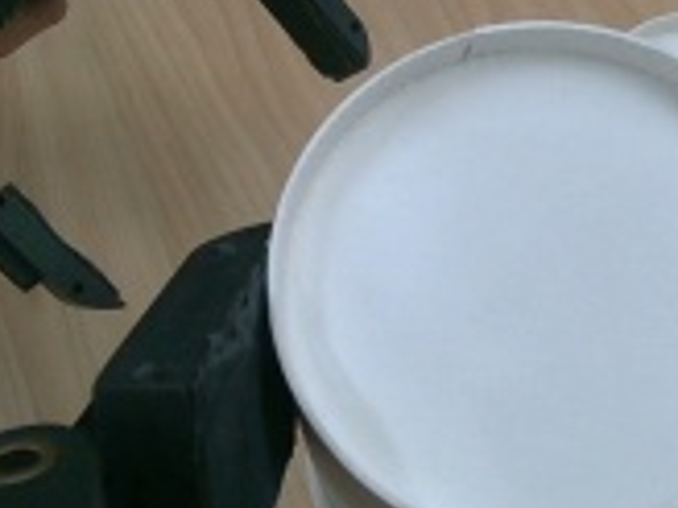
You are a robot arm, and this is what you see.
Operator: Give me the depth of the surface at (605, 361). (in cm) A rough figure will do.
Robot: Estimated at 8 cm.
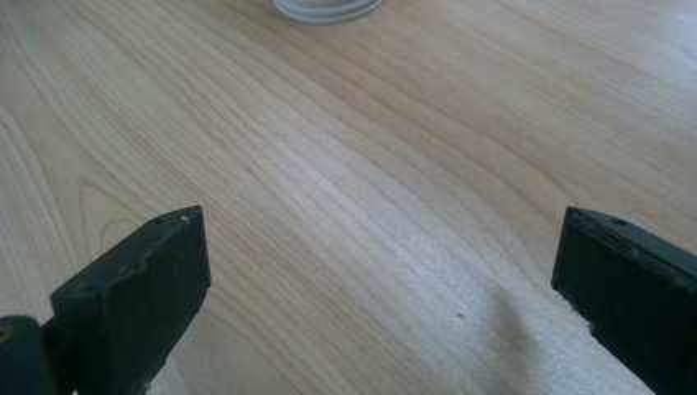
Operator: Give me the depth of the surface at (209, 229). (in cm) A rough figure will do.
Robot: Estimated at 14 cm.
